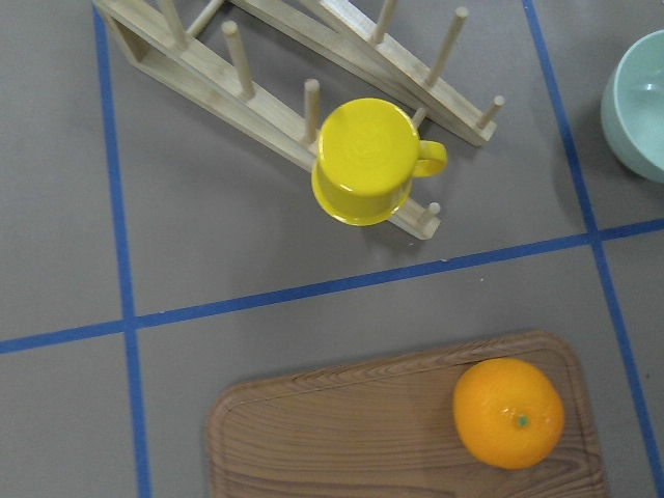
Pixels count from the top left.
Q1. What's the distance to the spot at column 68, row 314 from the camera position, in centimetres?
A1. About 39.1 centimetres.

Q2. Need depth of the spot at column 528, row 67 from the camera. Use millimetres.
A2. About 450 millimetres.

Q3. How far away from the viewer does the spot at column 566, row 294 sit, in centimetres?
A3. About 41.3 centimetres.

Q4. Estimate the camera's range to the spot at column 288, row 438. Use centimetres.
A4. About 37.0 centimetres.

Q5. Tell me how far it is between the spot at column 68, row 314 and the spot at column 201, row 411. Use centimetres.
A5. About 13.4 centimetres.

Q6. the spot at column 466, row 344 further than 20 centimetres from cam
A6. Yes.

